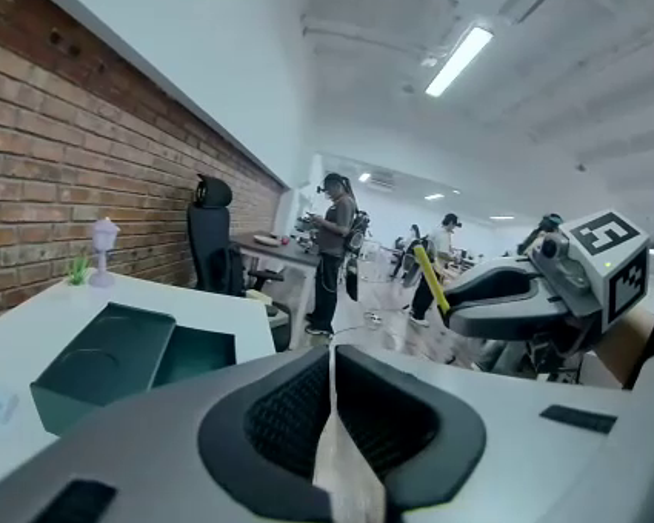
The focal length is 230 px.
the spot at pixel 157,274 or the spot at pixel 487,222 farther away: The spot at pixel 487,222.
3D distance between the spot at pixel 487,222 and the spot at pixel 274,108: 14.2 ft.
closer to camera (the spot at pixel 274,108 vs the spot at pixel 248,180): The spot at pixel 274,108.
closer one (the spot at pixel 180,216, the spot at pixel 383,300): The spot at pixel 180,216.
Euclidean the spot at pixel 248,180–the spot at pixel 180,216: 3.1 ft.
the spot at pixel 365,100 camera range: 9.5 ft.
the spot at pixel 157,274 to the spot at pixel 383,300 dist: 10.7 ft.
